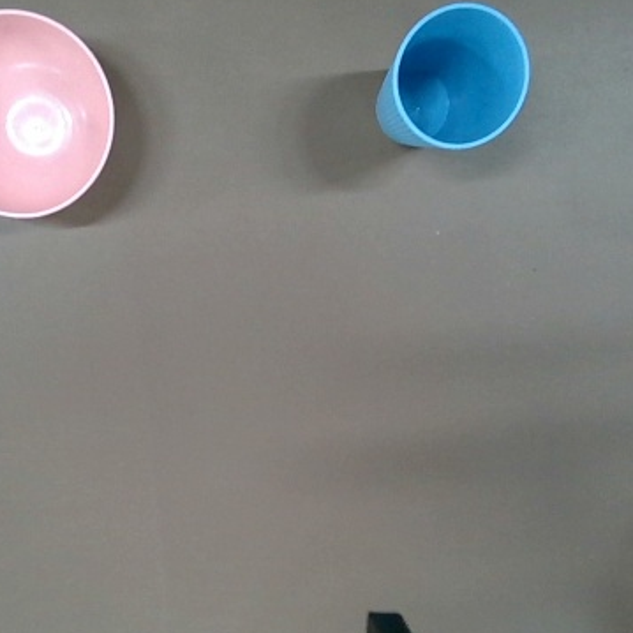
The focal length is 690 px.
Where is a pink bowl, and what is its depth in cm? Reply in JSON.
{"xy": [14, 110], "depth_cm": 50.3}
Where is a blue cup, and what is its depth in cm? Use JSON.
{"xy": [457, 80], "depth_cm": 49.0}
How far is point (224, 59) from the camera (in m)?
0.51
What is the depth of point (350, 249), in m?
0.54
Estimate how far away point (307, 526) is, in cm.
58.9
